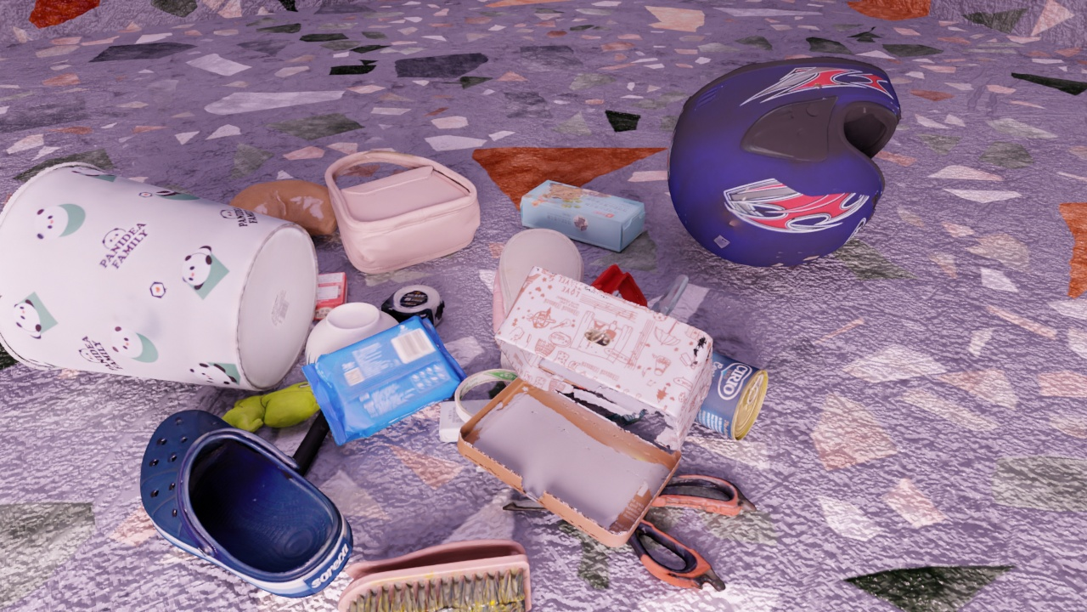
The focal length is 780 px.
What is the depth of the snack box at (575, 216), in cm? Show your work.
Edges: (521, 201), (644, 230)
Physical size parallel to the image plane ≈ 18.8 cm
Apparent size = √((644 - 521)² + (230 - 201)²) = 126 px
Depth = focal length × physical size / apparent size = 780 × 18.8 / 126 = 116.4 cm
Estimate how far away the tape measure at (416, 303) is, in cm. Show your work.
Edges: (381, 304), (443, 313)
Physical size parallel to the image plane ≈ 7.7 cm
Apparent size = √((443 - 381)² + (313 - 304)²) = 63 px
Depth = focal length × physical size / apparent size = 780 × 7.7 / 63 = 95.3 cm
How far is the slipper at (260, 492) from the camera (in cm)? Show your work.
Edges: (144, 454), (348, 558)
Physical size parallel to the image plane ≈ 19.1 cm
Apparent size = √((348 - 144)² + (558 - 454)²) = 229 px
Depth = focal length × physical size / apparent size = 780 × 19.1 / 229 = 65.1 cm
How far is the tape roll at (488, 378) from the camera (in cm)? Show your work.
Edges: (461, 419), (515, 371)
Physical size parallel to the image plane ≈ 7.3 cm
Apparent size = √((515 - 461)² + (419 - 371)²) = 72 px
Depth = focal length × physical size / apparent size = 780 × 7.3 / 72 = 79.1 cm
